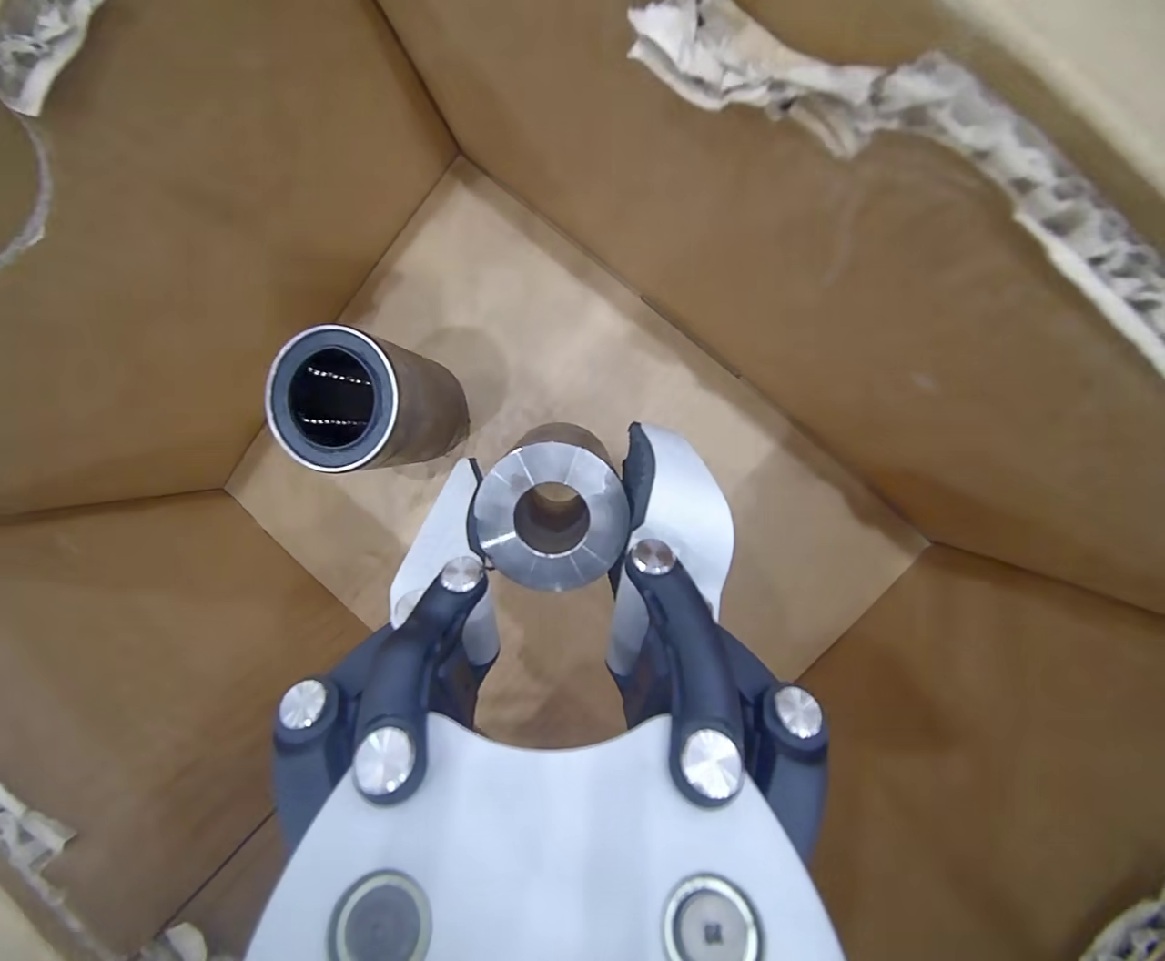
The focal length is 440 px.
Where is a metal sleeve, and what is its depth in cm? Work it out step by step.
Position in the image: (508, 541)
Edge pixels: (529, 587), (573, 445)
Size in pixels = sqrt((573 - 529)^2 + (587 - 445)^2) = 149 px
Real size: about 3.6 cm
Depth = focal length * real size / size in pixels = 440 * 3.6 / 149 = 10.6 cm
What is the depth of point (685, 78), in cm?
6.5
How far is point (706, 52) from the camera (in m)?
0.062
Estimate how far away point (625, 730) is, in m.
0.206
